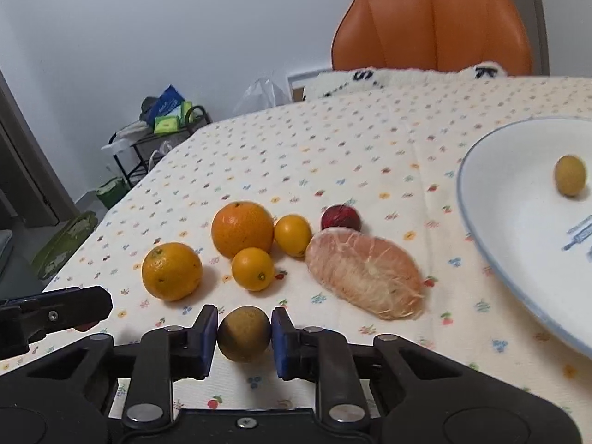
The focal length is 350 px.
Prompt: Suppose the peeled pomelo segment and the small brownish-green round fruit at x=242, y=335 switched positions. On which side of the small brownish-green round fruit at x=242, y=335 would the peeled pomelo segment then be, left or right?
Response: left

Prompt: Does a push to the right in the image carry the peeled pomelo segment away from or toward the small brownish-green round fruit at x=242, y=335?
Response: away from

